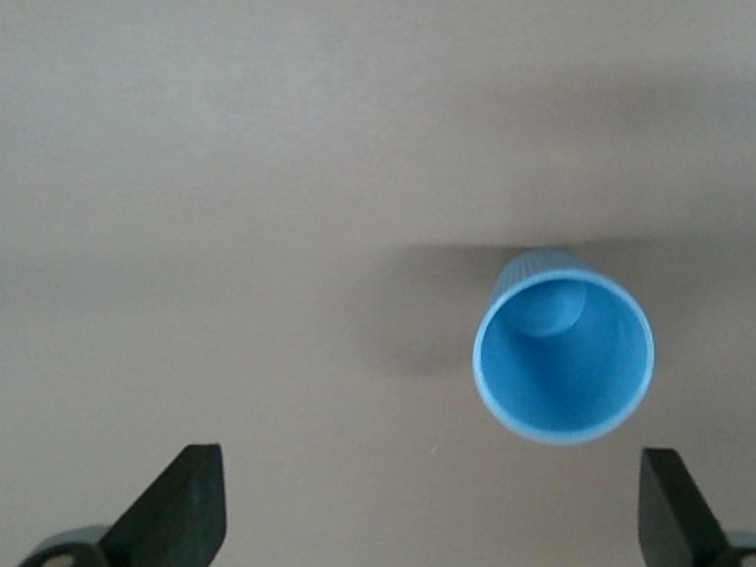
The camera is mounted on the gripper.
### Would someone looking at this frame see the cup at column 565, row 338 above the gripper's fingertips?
Yes.

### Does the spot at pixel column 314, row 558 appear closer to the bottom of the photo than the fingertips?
Yes.

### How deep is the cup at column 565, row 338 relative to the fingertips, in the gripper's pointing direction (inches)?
9.9 in.

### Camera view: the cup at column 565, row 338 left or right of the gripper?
Right.

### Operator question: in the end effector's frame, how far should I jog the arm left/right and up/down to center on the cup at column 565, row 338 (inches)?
Right by 2.5 in / down by 1.1 in.

